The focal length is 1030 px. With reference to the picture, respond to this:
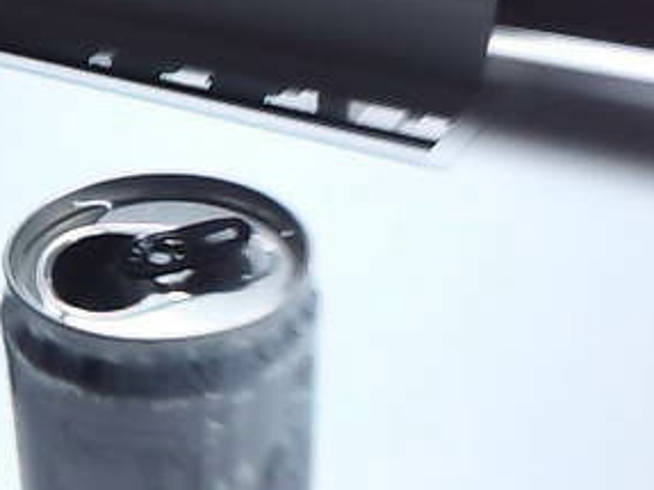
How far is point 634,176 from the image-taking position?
20.15 inches

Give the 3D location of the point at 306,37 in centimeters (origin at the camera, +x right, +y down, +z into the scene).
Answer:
(-1.2, -12.5, 61.8)

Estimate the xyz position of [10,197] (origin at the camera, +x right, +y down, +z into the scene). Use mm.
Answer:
(-148, -22, 472)

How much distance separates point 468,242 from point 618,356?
0.085m

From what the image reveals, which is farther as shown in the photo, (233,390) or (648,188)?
(648,188)

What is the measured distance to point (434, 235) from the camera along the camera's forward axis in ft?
1.506

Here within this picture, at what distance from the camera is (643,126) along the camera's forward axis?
559mm

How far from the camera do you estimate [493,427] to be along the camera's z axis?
359mm

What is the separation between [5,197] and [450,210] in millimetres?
205

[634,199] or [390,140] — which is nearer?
[634,199]

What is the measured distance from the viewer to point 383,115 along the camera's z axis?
21.96 inches

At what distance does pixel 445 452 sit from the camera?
1.136ft

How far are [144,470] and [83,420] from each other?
1.3cm

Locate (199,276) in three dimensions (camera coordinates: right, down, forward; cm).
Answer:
(-2.1, 0.5, 17.2)

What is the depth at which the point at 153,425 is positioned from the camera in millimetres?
161

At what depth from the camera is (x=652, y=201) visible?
493mm

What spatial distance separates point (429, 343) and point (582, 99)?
249mm

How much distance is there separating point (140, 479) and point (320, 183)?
0.336m

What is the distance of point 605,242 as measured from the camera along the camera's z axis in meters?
0.462

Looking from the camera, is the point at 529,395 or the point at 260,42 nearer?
the point at 529,395

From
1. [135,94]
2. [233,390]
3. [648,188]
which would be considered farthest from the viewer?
[135,94]

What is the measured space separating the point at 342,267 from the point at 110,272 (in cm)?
26.5

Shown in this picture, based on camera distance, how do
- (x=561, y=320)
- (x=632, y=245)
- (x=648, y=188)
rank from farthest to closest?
1. (x=648, y=188)
2. (x=632, y=245)
3. (x=561, y=320)
